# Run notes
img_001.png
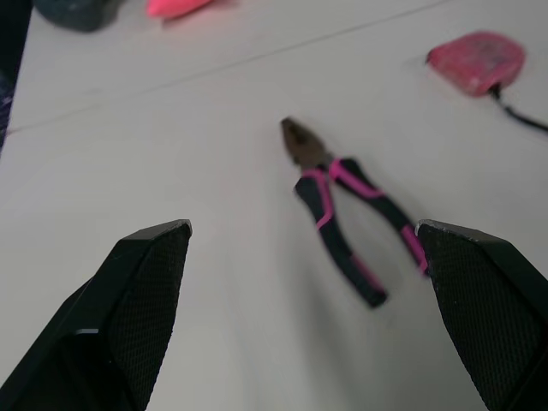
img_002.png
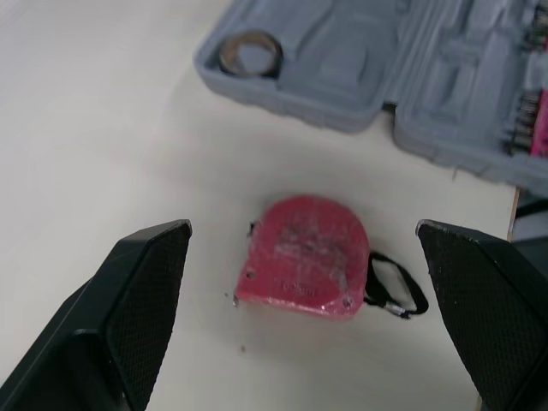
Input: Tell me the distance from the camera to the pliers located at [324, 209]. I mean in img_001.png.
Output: 20.9 cm
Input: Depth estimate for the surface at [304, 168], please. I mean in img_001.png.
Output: 23.3 cm
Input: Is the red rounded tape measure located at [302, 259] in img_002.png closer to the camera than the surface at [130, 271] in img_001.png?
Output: No
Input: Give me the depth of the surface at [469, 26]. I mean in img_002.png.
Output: 21.0 cm
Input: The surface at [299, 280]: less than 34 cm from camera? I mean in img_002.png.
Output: Yes
